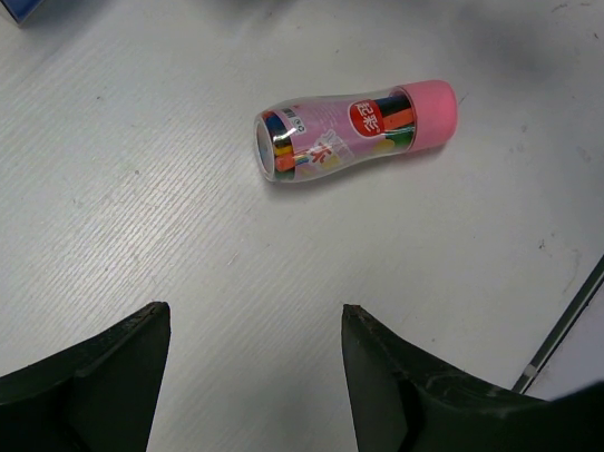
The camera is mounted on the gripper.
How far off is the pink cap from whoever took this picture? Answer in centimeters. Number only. 26.8
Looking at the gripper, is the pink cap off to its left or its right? right
